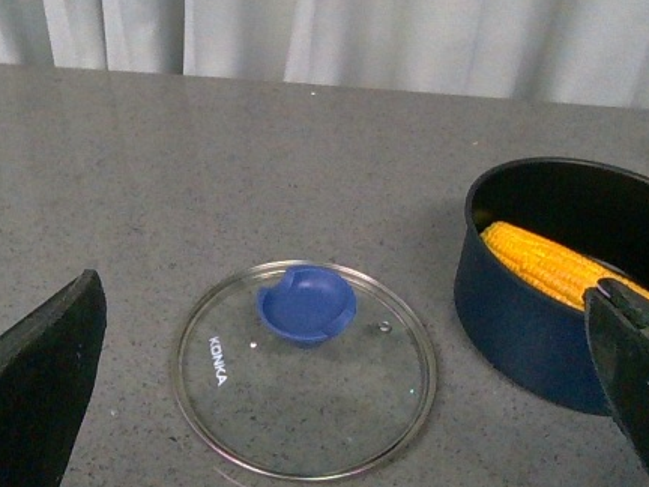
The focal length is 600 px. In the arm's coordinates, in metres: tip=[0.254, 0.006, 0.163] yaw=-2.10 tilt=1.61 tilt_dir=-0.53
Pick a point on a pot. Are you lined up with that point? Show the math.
Pot: pixel (541, 334)
Where the gripper would land if lowered vertically: below the picture
Offset right in the picture ≈ 0.145 m
Offset up in the picture ≈ 0.178 m
Picture right, in the arm's axes = (cos(yaw), sin(yaw)) = (cos(-2.10), sin(-2.10)) = (-0.505, -0.863)
Picture up, in the arm's axes = (-sin(yaw), cos(yaw)) = (0.863, -0.505)
Move = offset right · picture right + offset up · picture up = 0.145 · (-0.505, -0.863) + 0.178 · (0.863, -0.505) = (0.080, -0.215) m
Goal = tip + move = (0.254, 0.006) + (0.080, -0.215) = (0.334, -0.209) m
Distance to move = √(0.080² + (-0.215)²) = 0.229 m
Lined up (within 0.02 m)? 0.229 ≥ 0.02, so no
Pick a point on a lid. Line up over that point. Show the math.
Lid: pixel (304, 370)
Where the gripper would land if lowered vertically: below the picture
Offset right in the picture ≈ 0.012 m
Offset up in the picture ≈ 0.198 m
Picture right, in the arm's axes = (cos(yaw), sin(yaw)) = (cos(-2.10), sin(-2.10)) = (-0.505, -0.863)
Picture up, in the arm's axes = (-sin(yaw), cos(yaw)) = (0.863, -0.505)
Move = offset right · picture right + offset up · picture up = 0.012 · (-0.505, -0.863) + 0.198 · (0.863, -0.505) = (0.165, -0.110) m
Goal = tip + move = (0.254, 0.006) + (0.165, -0.110) = (0.419, -0.104) m
Distance to move = √(0.165² + (-0.110)²) = 0.198 m
Already lined up (within 0.02 m)? 0.198 ≥ 0.02, so no
